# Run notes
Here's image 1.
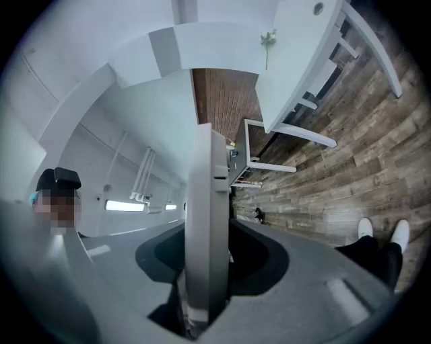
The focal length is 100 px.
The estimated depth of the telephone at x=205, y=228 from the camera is 66 millimetres.
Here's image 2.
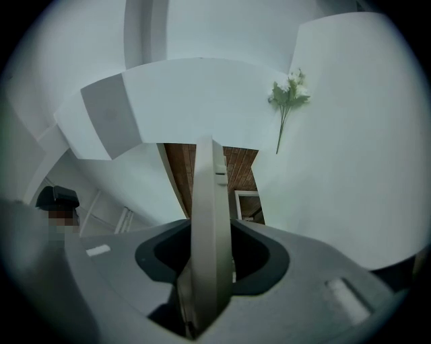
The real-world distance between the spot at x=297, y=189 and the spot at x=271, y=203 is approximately 139 millimetres.
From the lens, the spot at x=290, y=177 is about 309 millimetres away.
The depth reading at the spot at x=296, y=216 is 246 millimetres.
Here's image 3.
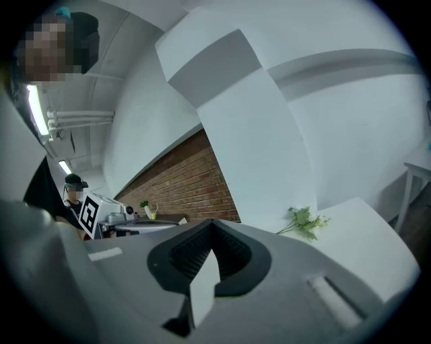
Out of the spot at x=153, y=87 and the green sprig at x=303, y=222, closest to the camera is the green sprig at x=303, y=222.
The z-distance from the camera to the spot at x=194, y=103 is 444 millimetres.
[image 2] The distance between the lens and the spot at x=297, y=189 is 269 millimetres.
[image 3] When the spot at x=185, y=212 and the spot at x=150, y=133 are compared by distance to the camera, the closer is the spot at x=150, y=133.
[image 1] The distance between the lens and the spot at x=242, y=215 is 2624 millimetres.
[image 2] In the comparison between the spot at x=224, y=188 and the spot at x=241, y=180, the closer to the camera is the spot at x=224, y=188.
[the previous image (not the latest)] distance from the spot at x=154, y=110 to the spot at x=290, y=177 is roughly 562 millimetres
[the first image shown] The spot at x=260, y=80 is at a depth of 588 millimetres.
